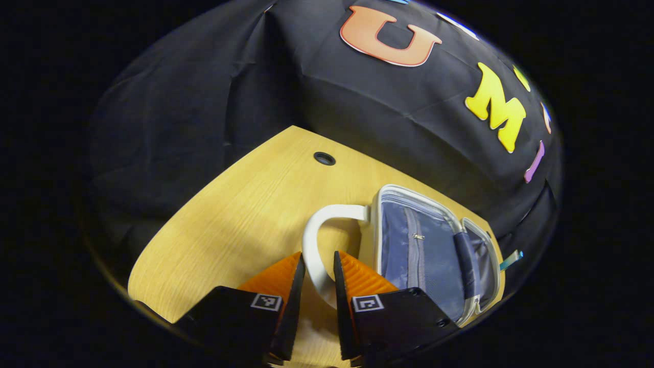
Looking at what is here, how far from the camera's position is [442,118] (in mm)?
342

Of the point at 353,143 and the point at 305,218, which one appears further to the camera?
the point at 353,143

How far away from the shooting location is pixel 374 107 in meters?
0.367

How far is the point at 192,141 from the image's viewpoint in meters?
0.364

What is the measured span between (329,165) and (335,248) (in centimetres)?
19.2

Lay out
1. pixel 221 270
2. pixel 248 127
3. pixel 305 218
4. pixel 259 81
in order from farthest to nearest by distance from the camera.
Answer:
pixel 248 127, pixel 259 81, pixel 305 218, pixel 221 270

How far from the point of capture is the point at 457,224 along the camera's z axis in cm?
22.1

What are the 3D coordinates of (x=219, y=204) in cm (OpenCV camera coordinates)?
(-11.3, 2.1, 14.8)

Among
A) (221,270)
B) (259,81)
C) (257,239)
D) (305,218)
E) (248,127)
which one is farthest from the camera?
(248,127)

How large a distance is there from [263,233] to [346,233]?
101 mm

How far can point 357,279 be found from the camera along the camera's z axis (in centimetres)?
9.3

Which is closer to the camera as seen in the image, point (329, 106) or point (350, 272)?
point (350, 272)

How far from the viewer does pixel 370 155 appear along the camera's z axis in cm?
45.5

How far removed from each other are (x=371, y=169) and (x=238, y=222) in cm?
32.9

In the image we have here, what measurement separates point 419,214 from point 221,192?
0.279m

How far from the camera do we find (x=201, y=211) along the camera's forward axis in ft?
0.428

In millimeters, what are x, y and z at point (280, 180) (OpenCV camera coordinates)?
(-63, -11, 224)

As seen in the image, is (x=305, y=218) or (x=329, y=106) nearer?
(x=305, y=218)

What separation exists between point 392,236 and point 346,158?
0.833 feet

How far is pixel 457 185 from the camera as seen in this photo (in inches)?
18.12

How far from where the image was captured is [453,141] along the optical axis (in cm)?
37.0

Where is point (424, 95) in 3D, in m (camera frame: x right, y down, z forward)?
(0.270, -0.284, 0.318)

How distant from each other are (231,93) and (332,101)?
0.319 meters
